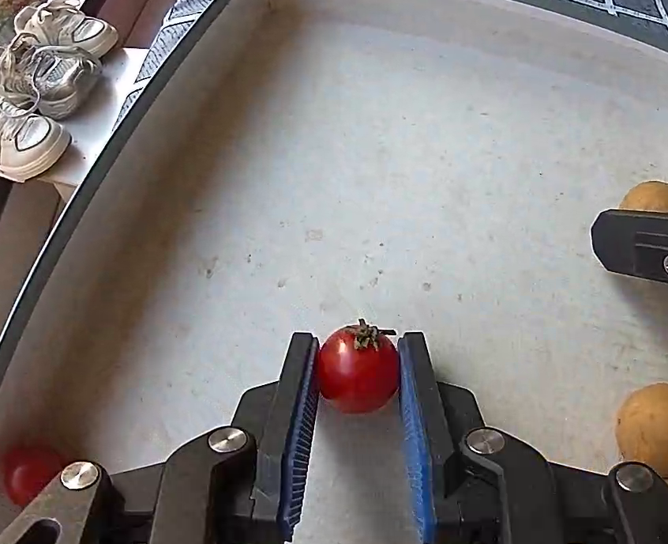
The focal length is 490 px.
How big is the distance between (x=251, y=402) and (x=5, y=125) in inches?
27.53

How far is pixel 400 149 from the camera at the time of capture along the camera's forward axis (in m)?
0.16

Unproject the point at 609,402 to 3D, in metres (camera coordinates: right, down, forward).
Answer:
(0.080, 0.040, 0.124)

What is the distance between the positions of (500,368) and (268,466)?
0.08m

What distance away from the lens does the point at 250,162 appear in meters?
0.16

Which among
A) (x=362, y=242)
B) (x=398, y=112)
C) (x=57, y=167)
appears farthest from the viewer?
(x=57, y=167)

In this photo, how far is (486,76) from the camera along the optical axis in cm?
17.8

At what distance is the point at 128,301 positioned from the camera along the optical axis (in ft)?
0.47

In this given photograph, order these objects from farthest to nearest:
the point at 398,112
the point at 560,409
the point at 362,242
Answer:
the point at 398,112
the point at 362,242
the point at 560,409

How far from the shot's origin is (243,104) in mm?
176

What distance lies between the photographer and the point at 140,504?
0.07 meters

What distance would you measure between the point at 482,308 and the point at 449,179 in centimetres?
4.6

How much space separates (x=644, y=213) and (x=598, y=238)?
0.072ft

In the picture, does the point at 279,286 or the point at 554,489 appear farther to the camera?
the point at 279,286

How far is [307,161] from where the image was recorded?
16.3 centimetres

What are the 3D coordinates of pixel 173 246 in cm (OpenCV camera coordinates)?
(-5.2, -0.8, 15.1)

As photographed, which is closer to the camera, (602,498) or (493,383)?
(602,498)

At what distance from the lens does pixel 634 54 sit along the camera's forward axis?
156 millimetres

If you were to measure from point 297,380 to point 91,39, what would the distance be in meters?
0.80

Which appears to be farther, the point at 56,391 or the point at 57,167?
the point at 57,167

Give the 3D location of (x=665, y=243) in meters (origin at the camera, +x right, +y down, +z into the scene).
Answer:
(0.084, -0.005, 0.104)

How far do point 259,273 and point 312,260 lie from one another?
0.02 metres

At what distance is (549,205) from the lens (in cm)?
15.2
